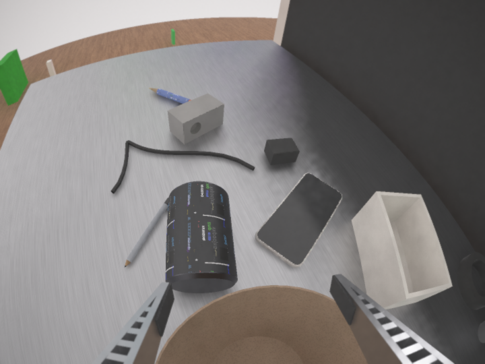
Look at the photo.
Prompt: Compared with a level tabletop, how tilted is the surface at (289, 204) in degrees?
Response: 0

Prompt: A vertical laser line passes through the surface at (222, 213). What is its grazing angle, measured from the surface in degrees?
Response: 45

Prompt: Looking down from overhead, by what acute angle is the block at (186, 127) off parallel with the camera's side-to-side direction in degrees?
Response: 45

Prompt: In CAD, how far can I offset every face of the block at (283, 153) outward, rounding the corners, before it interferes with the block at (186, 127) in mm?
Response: 98

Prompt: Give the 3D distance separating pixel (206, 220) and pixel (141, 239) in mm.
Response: 107

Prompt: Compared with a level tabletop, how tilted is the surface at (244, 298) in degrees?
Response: 74

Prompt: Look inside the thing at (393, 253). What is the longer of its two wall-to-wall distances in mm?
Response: 132

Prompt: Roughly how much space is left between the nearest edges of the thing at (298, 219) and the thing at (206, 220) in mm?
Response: 39

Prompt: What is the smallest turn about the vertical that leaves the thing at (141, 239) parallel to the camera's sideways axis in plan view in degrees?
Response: 68

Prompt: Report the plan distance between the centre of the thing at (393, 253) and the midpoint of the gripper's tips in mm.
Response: 231

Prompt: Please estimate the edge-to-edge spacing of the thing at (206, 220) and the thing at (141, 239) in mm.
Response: 21

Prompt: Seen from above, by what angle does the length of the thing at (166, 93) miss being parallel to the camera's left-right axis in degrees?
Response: 28

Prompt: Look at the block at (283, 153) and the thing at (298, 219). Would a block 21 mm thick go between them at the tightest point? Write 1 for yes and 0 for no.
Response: 1

